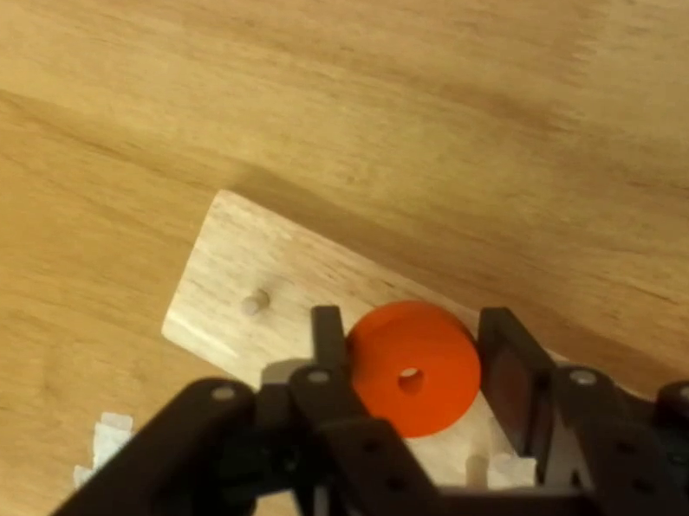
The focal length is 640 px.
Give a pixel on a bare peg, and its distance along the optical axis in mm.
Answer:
(256, 302), 203 mm

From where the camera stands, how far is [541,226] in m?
0.193

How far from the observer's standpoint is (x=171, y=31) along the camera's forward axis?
207 mm

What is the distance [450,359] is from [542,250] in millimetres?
54

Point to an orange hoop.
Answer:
(435, 350)

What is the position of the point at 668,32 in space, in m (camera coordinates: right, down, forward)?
(0.087, -0.061, 0.182)

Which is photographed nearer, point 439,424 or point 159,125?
point 439,424

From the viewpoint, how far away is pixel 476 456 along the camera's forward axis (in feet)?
0.650

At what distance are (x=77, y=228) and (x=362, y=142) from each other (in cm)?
10.6

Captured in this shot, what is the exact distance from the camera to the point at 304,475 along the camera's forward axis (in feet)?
0.391

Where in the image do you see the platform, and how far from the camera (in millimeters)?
(200, 307), 209 millimeters

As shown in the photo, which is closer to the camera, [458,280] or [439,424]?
[439,424]

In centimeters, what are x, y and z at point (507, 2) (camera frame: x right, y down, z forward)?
(4.6, -7.3, 18.8)

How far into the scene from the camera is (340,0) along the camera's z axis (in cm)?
19.6

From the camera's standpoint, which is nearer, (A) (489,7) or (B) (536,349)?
(B) (536,349)

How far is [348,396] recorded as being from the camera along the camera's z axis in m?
0.119

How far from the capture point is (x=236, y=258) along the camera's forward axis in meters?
0.204

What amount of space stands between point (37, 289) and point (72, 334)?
0.070ft

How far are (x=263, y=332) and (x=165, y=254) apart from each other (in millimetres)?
45

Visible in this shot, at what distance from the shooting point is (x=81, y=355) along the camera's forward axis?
22.6 cm
